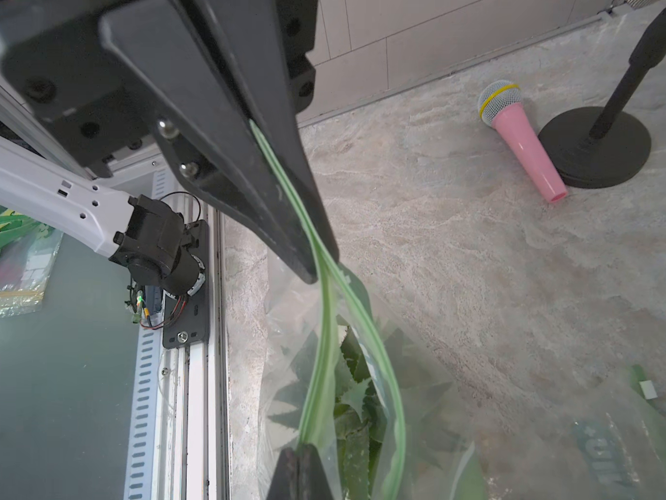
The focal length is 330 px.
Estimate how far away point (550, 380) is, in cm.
33.6
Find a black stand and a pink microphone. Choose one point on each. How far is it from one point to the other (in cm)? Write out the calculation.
Black stand: pixel (596, 141), depth ≈ 40.7 cm
Pink microphone: pixel (502, 113), depth ≈ 43.9 cm
Offset across the image ≈ 10.8 cm
Depth offset = 43.9 - 40.7 = 3.2 cm
Distance = √(offset across the image² + depth offset²) = √(10.8² + 3.2²) = 11.3 cm
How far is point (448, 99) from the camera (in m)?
0.525
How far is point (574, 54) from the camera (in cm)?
48.9
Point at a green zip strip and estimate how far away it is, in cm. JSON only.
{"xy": [311, 426], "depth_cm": 10.5}
